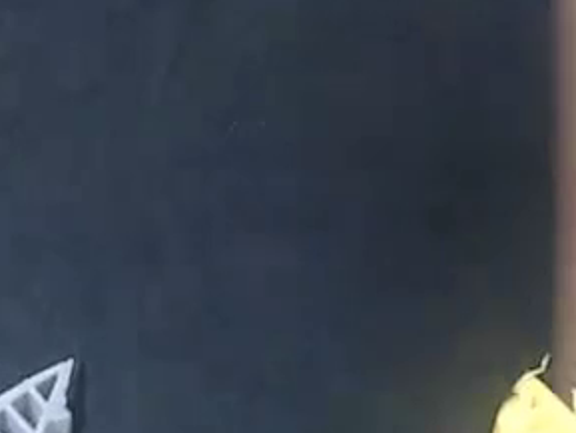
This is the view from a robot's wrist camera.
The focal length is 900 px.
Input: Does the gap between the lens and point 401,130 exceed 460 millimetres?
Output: no
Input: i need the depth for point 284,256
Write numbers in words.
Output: two hundred twenty-eight millimetres
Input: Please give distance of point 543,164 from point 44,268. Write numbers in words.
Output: one hundred twenty-six millimetres
